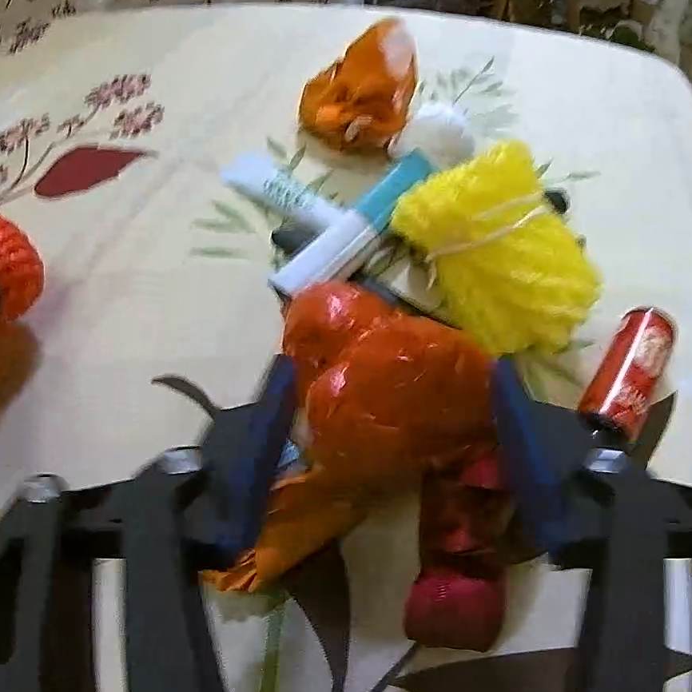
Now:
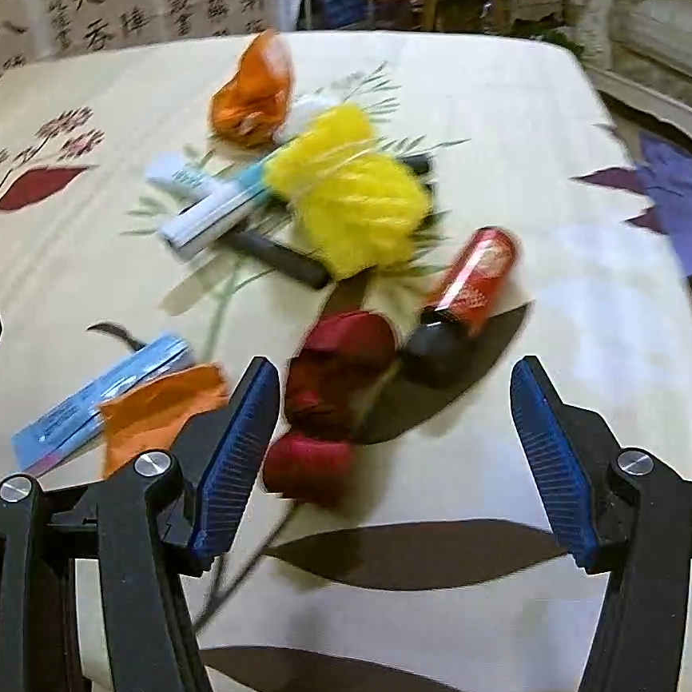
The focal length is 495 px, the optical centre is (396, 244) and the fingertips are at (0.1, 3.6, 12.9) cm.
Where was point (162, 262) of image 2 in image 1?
[246, 300]
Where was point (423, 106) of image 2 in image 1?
[544, 123]
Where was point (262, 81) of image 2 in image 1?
[377, 80]
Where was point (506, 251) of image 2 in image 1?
[667, 342]
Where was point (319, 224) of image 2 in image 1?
[468, 292]
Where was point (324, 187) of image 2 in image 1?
[485, 252]
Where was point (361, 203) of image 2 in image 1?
[534, 282]
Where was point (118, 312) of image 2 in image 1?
[193, 364]
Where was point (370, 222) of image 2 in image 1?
[543, 309]
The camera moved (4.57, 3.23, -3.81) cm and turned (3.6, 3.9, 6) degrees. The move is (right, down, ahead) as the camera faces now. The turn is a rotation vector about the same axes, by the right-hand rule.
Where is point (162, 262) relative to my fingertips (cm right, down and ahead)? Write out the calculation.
In image 1: (246, 300)
Lens distortion: noticeable, but triangulation still works here
With the camera's turn undone = (246, 300) rotated by (-3.6, -3.9, -6) degrees = (215, 351)
Parallax in y = 351 − 262 = 89 px
Pixels from centre = 351 − 244 = 107 px
Depth = (focal length × move down − pixels from centre × move ahead) / parallax = (495 × 3.23 − 107 × (-3.81)) / 89 = (1598.85 − (-407.67)) / 89 = 2006.52 / 89 = 22.5 cm
Right of the camera ≈ -11.5 cm
Down from the camera ≈ 0.9 cm
Offset = (right, down, depth) − fingertips = (-11.5, 0.9, 22.5) − (0.1, 3.6, 12.9) = (-11.6, -2.7, 9.6) cm
Between the fingers? no
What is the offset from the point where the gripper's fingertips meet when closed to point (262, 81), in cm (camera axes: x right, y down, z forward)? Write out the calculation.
In image 1: (377, 80)
Lens distortion: too large to triangulate
Depth by eye ≈ 26.7 cm
Right of the camera ≈ -7.7 cm
Down from the camera ≈ -9.4 cm
Offset = (right, down, depth) − fingertips = (-7.7, -9.4, 26.7) − (0.1, 3.6, 12.9) = (-7.8, -13.0, 13.8) cm
Between the fingers? no
